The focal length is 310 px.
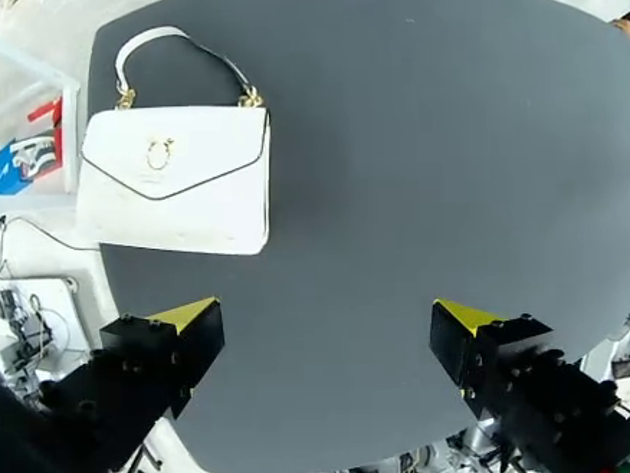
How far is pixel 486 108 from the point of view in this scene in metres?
0.312

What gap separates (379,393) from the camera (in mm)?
354

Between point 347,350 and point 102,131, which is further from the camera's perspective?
point 347,350

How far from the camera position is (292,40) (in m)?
0.285

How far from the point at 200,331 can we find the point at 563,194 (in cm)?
48.0

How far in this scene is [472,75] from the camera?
0.304 metres

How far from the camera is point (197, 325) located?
3.68 inches

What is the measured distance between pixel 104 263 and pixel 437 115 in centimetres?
43.4

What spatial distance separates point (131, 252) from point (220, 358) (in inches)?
6.32

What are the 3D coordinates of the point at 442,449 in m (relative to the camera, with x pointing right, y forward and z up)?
(0.545, 1.030, -0.976)

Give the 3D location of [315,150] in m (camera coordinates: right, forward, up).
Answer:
(0.001, 0.305, 0.089)

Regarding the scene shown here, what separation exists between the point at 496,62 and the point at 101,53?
1.725 feet

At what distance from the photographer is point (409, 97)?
0.997 feet

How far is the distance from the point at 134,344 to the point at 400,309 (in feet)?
1.029

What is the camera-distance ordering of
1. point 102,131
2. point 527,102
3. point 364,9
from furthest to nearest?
point 527,102 > point 364,9 > point 102,131

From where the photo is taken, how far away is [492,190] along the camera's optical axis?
327 millimetres

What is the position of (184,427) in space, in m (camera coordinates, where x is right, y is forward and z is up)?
(-0.185, 0.345, -0.279)

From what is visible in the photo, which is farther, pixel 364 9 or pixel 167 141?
pixel 364 9

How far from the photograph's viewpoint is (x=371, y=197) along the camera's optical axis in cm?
31.7

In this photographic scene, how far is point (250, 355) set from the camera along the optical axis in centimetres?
33.3

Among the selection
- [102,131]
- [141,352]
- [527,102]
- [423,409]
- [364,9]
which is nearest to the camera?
[141,352]

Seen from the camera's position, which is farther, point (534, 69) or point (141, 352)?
point (534, 69)

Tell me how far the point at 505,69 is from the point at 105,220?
1.662ft
